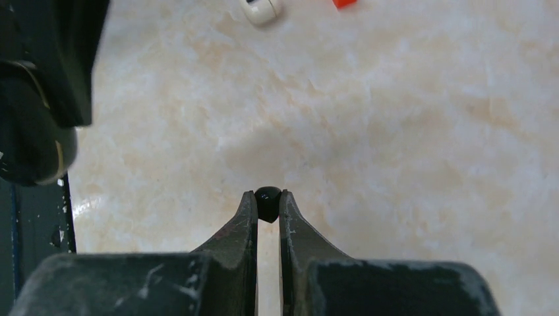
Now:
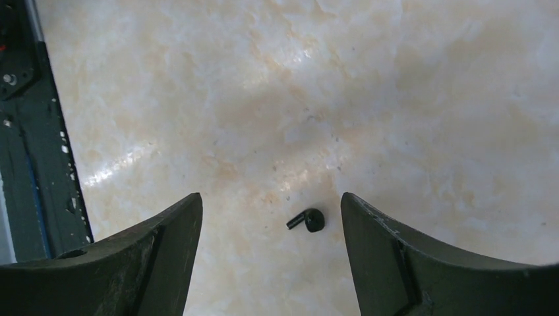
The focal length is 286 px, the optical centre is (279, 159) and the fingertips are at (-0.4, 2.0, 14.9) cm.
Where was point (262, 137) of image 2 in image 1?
[266, 178]
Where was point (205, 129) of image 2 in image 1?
[214, 169]
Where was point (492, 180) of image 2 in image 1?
[438, 212]
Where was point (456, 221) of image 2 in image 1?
[417, 243]
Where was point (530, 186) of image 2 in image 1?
[461, 217]
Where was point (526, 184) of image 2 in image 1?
[459, 215]
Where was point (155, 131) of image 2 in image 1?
[164, 169]
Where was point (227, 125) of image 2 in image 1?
[235, 167]
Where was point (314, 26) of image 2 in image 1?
[308, 98]
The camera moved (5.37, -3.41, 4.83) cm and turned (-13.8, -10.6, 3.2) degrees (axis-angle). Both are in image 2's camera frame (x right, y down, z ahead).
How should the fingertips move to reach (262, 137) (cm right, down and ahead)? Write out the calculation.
Same point in image 1: (266, 178)
Lens distortion: small
Corrected for the turn = (266, 178) rotated by (13.8, 10.6, -3.2) degrees = (319, 107)
Disparity in x = 319 - 262 = 57 px
Pixels from centre = 319 - 279 = 40 px
Depth = (focal length * move right - pixels from centre * move ahead) / disparity = (286 * 5.37 - 40 * 4.83) / 57 = (1535.82 - 193.2) / 57 = 1342.62 / 57 = 23.6 cm
Right of the camera = (x - centre x) * depth / focal length = (262 - 279) * 23.6 / 286 = -1.4 cm
Down from the camera = (y - centre y) * depth / focal length = (137 - 159) * 23.6 / 286 = -1.8 cm
Offset = (right, down, depth) - fingertips = (-1.4, -1.8, 23.6) - (-0.4, 2.0, 14.9) = (-1.0, -3.8, 8.7) cm
Would closing now pinch that exact spot? no
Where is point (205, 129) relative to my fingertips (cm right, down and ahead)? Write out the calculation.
Same point in image 1: (214, 169)
Lens distortion: small
Corrected for the turn = (214, 169) rotated by (13.8, 10.6, -3.2) degrees = (266, 102)
Disparity in x = 266 - 205 = 61 px
Pixels from centre = 266 - 279 = -13 px
Depth = (focal length * move right - pixels from centre * move ahead) / disparity = (286 * 5.37 - (-13) * 4.83) / 61 = (1535.82 - (-62.79)) / 61 = 1598.61 / 61 = 26.2 cm
Right of the camera = (x - centre x) * depth / focal length = (205 - 279) * 26.2 / 286 = -6.8 cm
Down from the camera = (y - centre y) * depth / focal length = (129 - 159) * 26.2 / 286 = -2.7 cm
Offset = (right, down, depth) - fingertips = (-6.8, -2.7, 26.2) - (-0.4, 2.0, 14.9) = (-6.4, -4.7, 11.3) cm
Would closing now pinch that exact spot? no
